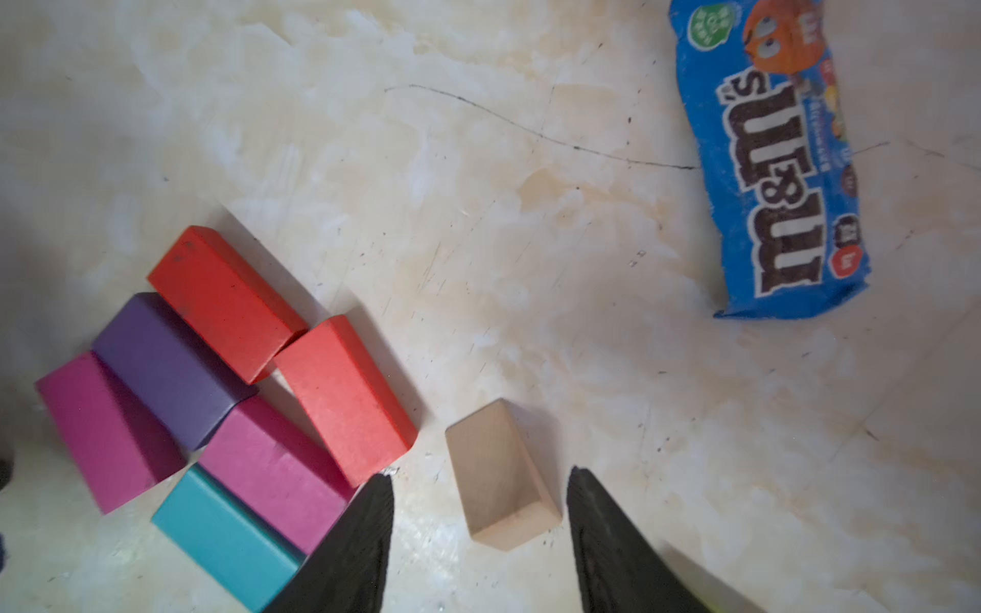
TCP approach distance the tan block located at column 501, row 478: 27mm
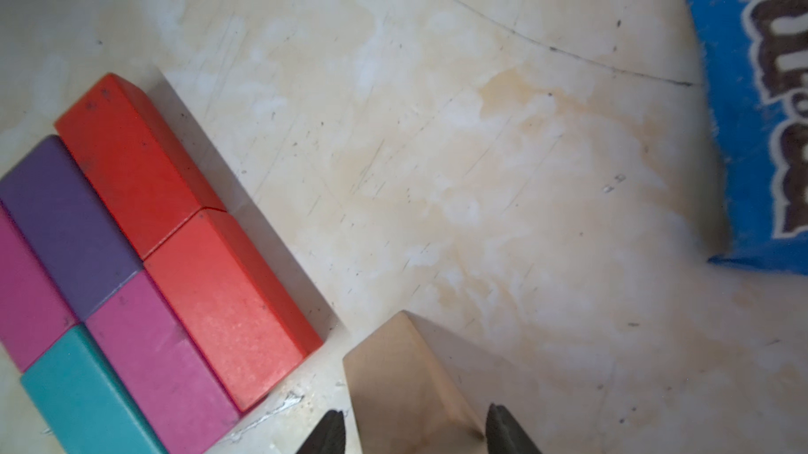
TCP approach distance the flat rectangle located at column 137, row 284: 26mm
